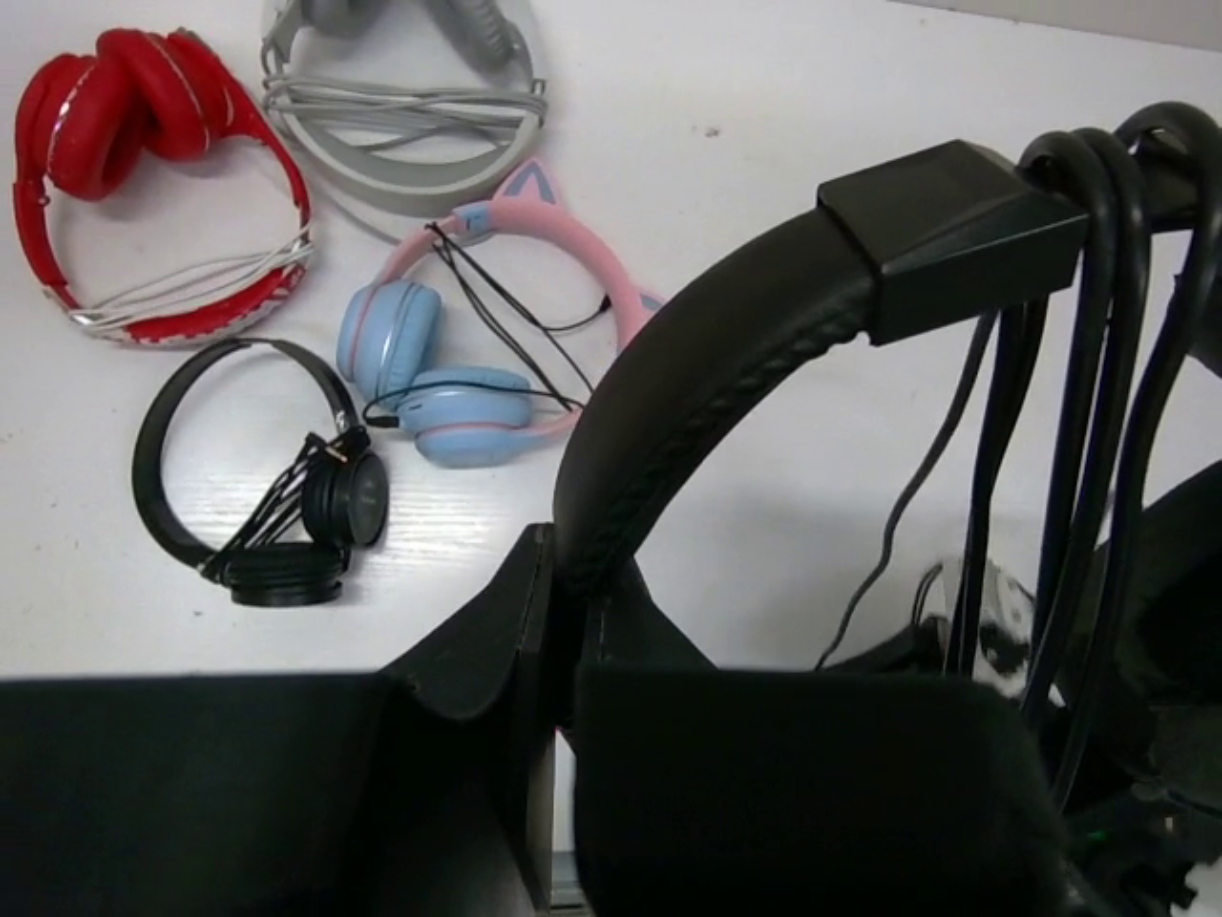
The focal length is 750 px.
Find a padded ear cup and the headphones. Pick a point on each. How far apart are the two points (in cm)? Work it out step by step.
Padded ear cup: at (277, 574), depth ≈ 44.8 cm
Headphones: at (337, 488), depth ≈ 46.3 cm
Offset in the image plane ≈ 5.9 cm
Depth offset = 46.3 - 44.8 = 1.5 cm
Distance = sqrt(offset in the image plane^2 + depth offset^2) = sqrt(5.9^2 + 1.5^2) = 6.1 cm
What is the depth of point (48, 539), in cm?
48.8
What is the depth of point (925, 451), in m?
0.606
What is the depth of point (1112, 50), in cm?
68.8
